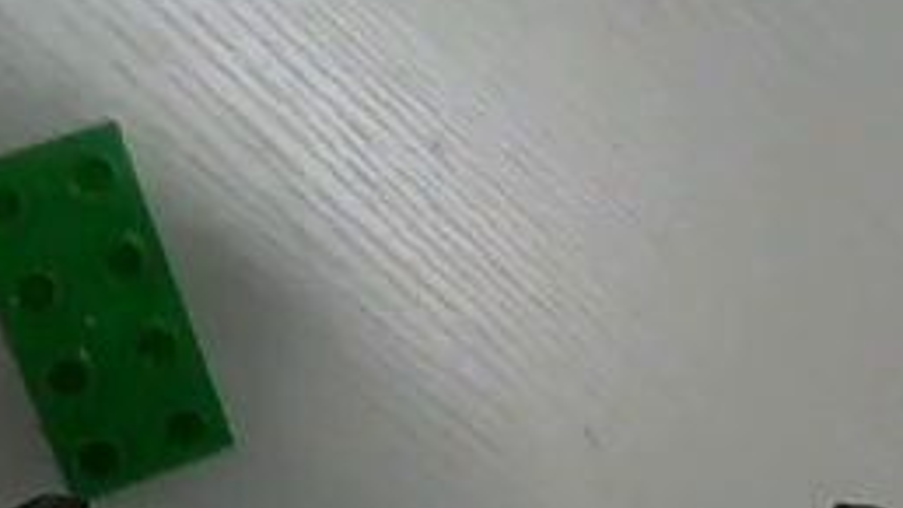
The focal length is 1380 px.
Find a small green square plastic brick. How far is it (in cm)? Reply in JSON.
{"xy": [57, 225], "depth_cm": 24.2}
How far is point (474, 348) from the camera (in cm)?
28.0
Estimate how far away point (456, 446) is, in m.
0.28
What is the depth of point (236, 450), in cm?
27.0
